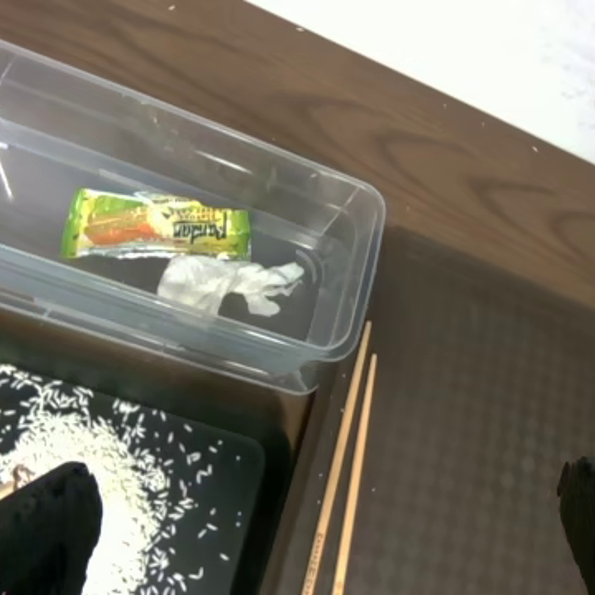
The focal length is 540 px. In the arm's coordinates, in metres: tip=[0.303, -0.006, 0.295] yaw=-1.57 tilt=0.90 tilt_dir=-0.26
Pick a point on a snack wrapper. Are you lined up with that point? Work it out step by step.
Snack wrapper: at (147, 223)
Spot straight below the gripper: (183, 513)
Error right in the picture: about -0.050 m
Error up in the picture: about 0.205 m
Picture right, in the arm's axes = (cos(yaw), sin(yaw)) = (cos(-1.57), sin(-1.57)) = (0.001, -1.000)
Picture up, in the arm's axes = (-sin(yaw), cos(yaw)) = (1.000, 0.001)
Move = error right * picture right + error up * picture up = -0.050 * (0.001, -1.000) + 0.205 * (1.000, 0.001) = (0.205, 0.050) m
Goal = tip + move = (0.303, -0.006) + (0.205, 0.050) = (0.508, 0.044) m
Length of the move = sqrt(0.205^2 + 0.050^2) = 0.211 m
Lined up (within 0.02 m)? 0.211 >= 0.02, so no
